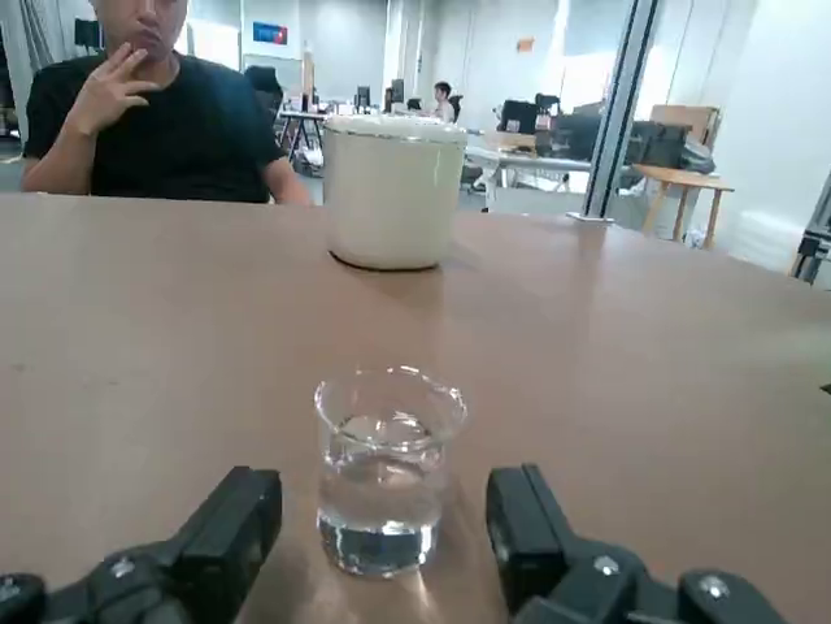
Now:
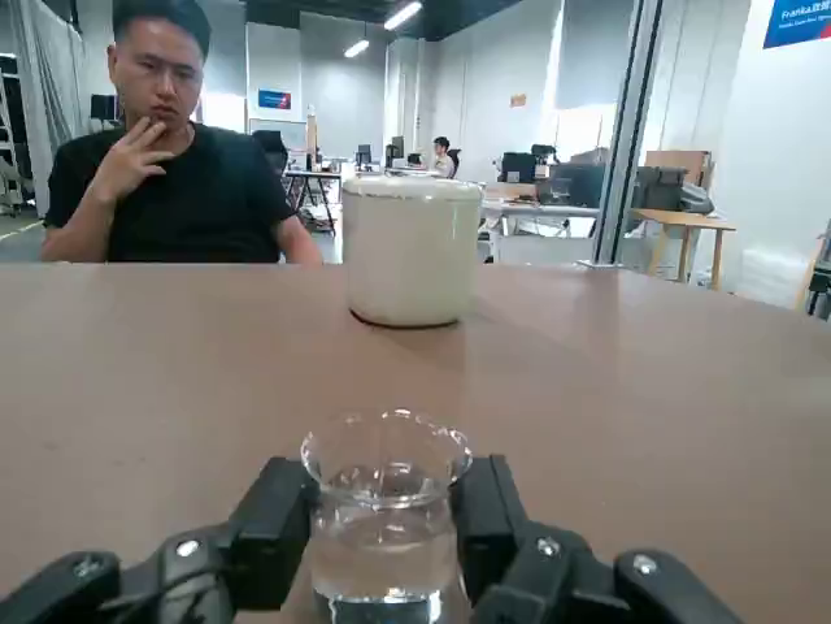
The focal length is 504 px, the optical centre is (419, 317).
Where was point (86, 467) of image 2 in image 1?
[54, 390]
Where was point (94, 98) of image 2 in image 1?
[78, 22]
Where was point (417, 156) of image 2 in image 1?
[417, 101]
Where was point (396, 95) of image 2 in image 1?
[398, 34]
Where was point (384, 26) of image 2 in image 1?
out of view
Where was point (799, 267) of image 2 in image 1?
[792, 231]
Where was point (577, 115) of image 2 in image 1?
[584, 63]
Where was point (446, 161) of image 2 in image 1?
[446, 108]
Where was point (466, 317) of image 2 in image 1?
[446, 263]
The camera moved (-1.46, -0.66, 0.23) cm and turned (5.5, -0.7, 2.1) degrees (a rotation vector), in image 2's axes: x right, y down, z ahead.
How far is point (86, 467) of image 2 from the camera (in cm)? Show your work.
Same point in image 1: (54, 390)
Lens distortion: small
Without the rotation = (54, 390) rotated by (-5.5, 0.7, -2.1) degrees = (60, 453)
Disparity in x = 60 - 86 = -26 px
Pixels from centre = 60 - 419 = -359 px
Depth = (focal length * move right - pixels from centre * move ahead) / disparity = (504 * (-1.46) - (-359) * 0.23) / (-26) = (-735.84 - (-82.57)) / (-26) = -653.27 / (-26) = 25.1 cm
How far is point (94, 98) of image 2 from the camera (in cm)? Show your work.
Same point in image 1: (78, 22)
Lens distortion: small
Without the rotation = (78, 22) rotated by (-5.5, 0.7, -2.1) degrees = (94, 97)
Disparity in y = 97 - 98 = -1 px, too small to triangulate
Depth: about 676.0 cm
